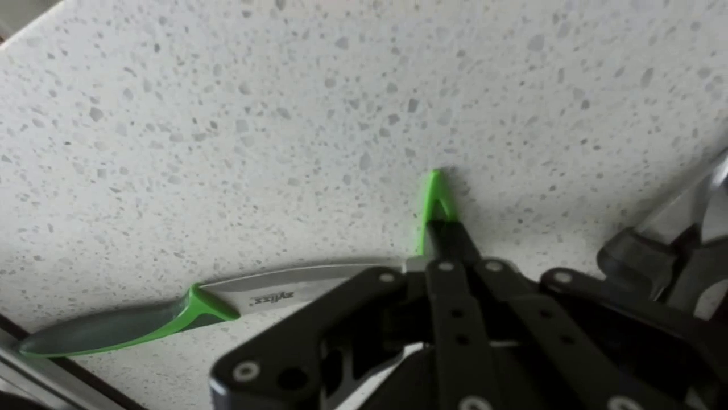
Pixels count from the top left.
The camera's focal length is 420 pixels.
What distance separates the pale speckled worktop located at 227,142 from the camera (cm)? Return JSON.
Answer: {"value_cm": 15.4}
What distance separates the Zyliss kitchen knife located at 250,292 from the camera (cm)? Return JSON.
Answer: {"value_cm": 20.0}
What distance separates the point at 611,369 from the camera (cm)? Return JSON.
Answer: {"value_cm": 7.7}
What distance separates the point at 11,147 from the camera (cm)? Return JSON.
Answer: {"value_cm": 15.7}
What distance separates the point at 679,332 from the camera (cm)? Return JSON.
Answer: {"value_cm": 9.7}
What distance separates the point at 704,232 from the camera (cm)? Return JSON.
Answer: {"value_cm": 15.8}
